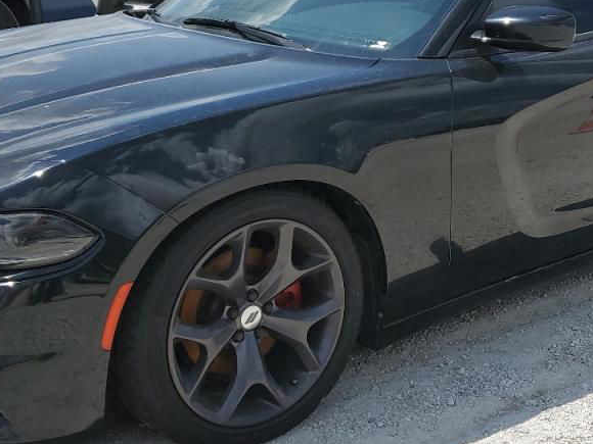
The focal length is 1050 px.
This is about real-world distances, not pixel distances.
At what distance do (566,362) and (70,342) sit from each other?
1.82 meters

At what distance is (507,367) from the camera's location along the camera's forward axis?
11.9 ft

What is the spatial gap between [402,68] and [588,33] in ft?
2.97

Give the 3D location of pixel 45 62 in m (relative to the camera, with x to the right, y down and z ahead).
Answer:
(-0.81, -0.52, 3.42)

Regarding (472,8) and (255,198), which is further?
(472,8)

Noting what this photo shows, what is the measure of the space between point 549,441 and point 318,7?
167cm

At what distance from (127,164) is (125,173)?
0.08 ft

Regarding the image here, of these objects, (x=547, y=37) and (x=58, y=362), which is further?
(x=547, y=37)

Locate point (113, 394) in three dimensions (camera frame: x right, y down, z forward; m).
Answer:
(-0.51, 0.48, 2.95)

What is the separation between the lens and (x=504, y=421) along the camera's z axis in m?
3.30

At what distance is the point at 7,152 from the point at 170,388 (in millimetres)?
766

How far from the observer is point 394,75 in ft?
10.7

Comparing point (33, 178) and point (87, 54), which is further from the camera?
point (87, 54)

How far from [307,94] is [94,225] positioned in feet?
2.54

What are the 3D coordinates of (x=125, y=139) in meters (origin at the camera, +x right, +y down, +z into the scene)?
(-0.45, -0.22, 2.77)

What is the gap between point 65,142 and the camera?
2774mm

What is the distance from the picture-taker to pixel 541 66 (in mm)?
3582

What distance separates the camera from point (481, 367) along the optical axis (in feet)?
12.0

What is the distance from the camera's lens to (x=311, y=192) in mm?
3134

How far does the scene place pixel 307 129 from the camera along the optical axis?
303cm

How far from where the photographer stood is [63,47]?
363 cm
